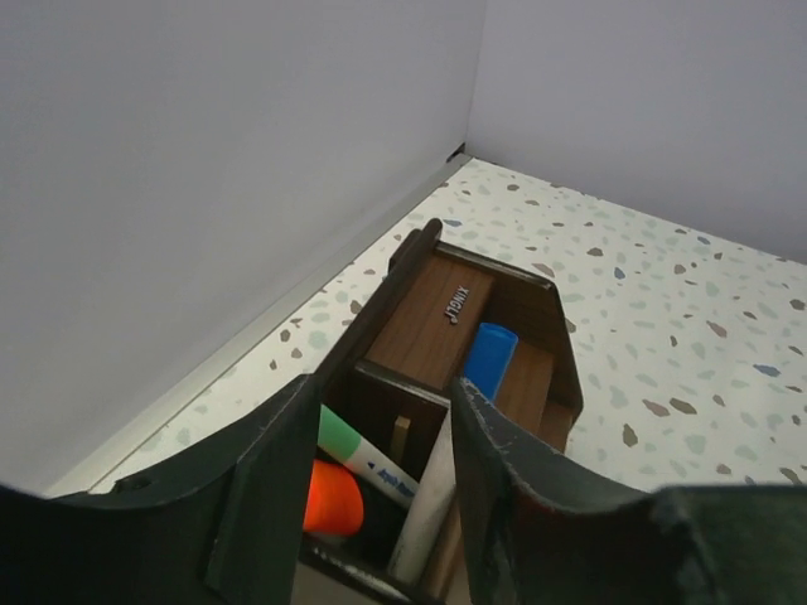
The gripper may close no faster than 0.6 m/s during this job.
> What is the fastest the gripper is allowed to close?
The gripper may close at up to 0.6 m/s.
> Estimate how far the organizer at <435, 316> sits to the left or right of the gripper tips. Use mm. Reply in plain English.
The off-center distance of the organizer at <435, 316> from the gripper centerline is 21 millimetres to the right.
> How much approach distance remains between the fingertips and the organizer at <435, 316>, in mm? Reply in plain English.
The along-axis distance from the fingertips to the organizer at <435, 316> works out to 80 millimetres.
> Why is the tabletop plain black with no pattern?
It isn't plain black; the tabletop is pale with scattered coloured speckles.
> How much space is there between your fingertips and the blue-capped pen at <488, 359>, in mm? Reply in plain English.
The blue-capped pen at <488, 359> lies roughly 50 millimetres from the fingertips.
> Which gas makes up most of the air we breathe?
Nitrogen makes up most of the air we breathe.
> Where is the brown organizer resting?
The brown organizer is on the speckled surface.
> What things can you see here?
Brown organizer, two markers, orange rounded object, speckled surface, black gripper fingers
